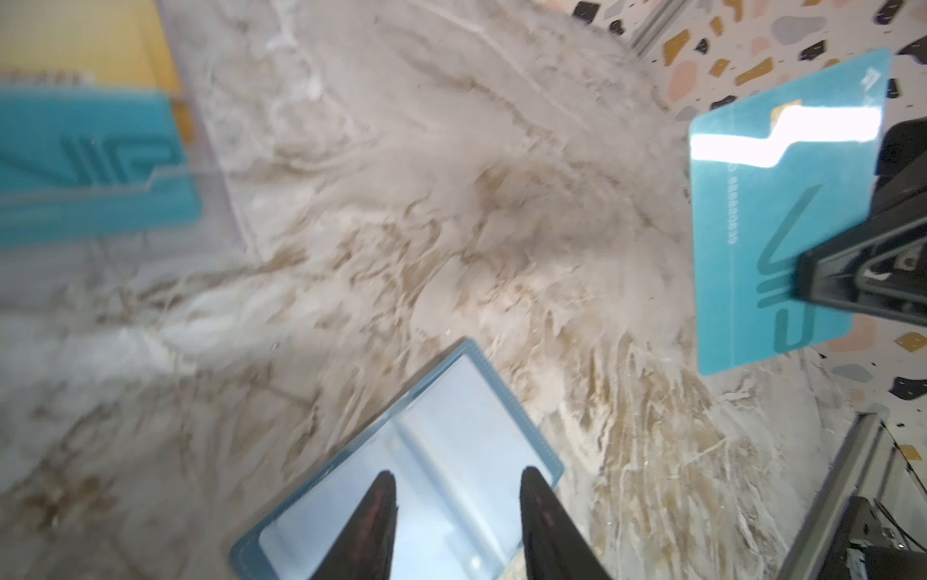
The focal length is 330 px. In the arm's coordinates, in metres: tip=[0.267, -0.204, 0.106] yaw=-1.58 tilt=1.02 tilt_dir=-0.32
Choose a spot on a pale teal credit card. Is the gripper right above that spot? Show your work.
Pale teal credit card: at (783, 152)
Spot straight below the gripper: (378, 485)
Gap right in the picture ≈ 0.069 m
Gap up in the picture ≈ 0.083 m
Picture right, in the arm's axes = (cos(yaw), sin(yaw)) = (cos(-1.58), sin(-1.58)) = (-0.009, -1.000)
Picture up, in the arm's axes = (-sin(yaw), cos(yaw)) = (1.000, -0.009)
Move = gap right * picture right + gap up * picture up = 0.069 * (-0.009, -1.000) + 0.083 * (1.000, -0.009) = (0.082, -0.070) m
Goal = tip + move = (0.267, -0.204) + (0.082, -0.070) = (0.349, -0.274) m
Length of the move = sqrt(0.082^2 + (-0.070)^2) = 0.108 m
Lined up (within 0.02 m)? 0.108 >= 0.02, so no
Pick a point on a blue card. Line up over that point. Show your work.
Blue card: at (82, 139)
Spot straight below the gripper: (378, 485)
Gap right in the picture ≈ -0.143 m
Gap up in the picture ≈ 0.114 m
Picture right, in the arm's axes = (cos(yaw), sin(yaw)) = (cos(-1.58), sin(-1.58)) = (-0.009, -1.000)
Picture up, in the arm's axes = (-sin(yaw), cos(yaw)) = (1.000, -0.009)
Move = gap right * picture right + gap up * picture up = -0.143 * (-0.009, -1.000) + 0.114 * (1.000, -0.009) = (0.115, 0.142) m
Goal = tip + move = (0.267, -0.204) + (0.115, 0.142) = (0.382, -0.062) m
Length of the move = sqrt(0.115^2 + 0.142^2) = 0.183 m
Lined up to begin with (within 0.02 m)? 0.183 >= 0.02, so no
